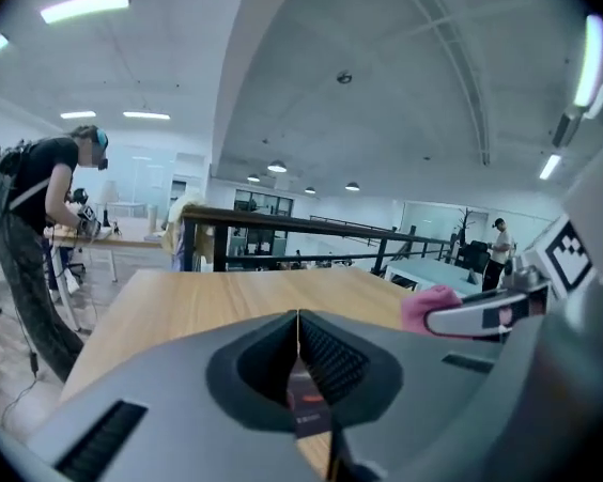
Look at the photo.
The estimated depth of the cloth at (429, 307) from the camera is 0.14 m.
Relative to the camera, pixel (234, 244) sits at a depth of 6.58 m.
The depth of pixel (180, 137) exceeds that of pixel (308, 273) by 2.44 m.
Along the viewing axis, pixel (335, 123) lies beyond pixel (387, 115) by 0.62 m.
